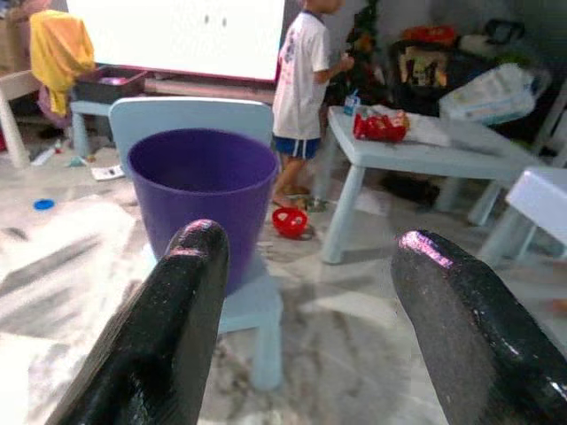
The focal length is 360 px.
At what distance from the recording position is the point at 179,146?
806mm

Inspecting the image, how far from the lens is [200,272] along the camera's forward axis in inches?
2.84

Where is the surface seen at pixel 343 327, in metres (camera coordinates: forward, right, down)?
(1.100, 0.180, 0.353)

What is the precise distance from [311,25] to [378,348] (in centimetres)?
108.2

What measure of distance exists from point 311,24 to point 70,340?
1232 mm

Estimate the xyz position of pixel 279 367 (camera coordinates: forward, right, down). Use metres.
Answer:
(0.899, -0.013, 0.389)

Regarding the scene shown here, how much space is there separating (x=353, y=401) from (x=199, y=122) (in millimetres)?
791

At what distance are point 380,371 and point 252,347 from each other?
36.1 cm

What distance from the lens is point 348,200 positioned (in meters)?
1.208

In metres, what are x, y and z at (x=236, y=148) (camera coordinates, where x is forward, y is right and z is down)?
(0.828, -0.109, -0.147)

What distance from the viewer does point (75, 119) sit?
5.531 ft

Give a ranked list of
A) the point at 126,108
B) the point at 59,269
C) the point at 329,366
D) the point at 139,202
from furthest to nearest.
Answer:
the point at 59,269
the point at 329,366
the point at 126,108
the point at 139,202

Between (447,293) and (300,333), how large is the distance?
104.5 centimetres

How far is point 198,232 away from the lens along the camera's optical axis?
0.085 meters

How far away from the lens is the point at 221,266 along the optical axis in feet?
0.289

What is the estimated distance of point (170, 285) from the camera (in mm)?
65

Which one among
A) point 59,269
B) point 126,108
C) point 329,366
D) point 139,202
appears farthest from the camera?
point 59,269

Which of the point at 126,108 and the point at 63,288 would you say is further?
the point at 63,288

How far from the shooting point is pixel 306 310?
3.727ft

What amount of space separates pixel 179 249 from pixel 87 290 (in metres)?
1.203

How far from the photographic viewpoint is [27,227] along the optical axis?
1.305m

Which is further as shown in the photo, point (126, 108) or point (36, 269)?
point (36, 269)

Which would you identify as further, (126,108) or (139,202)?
(126,108)
